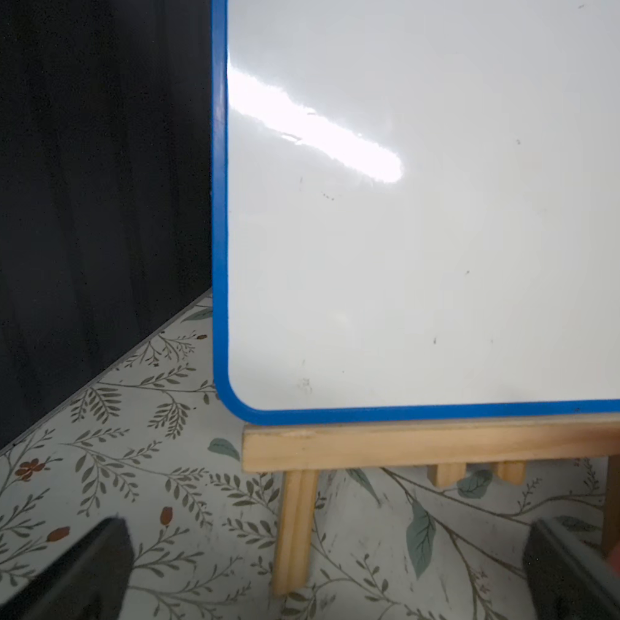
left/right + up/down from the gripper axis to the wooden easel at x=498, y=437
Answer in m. It's 0.071 meters right and 0.034 meters down in the gripper's frame.
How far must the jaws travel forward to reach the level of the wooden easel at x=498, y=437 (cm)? Estimated 6.5 centimeters.
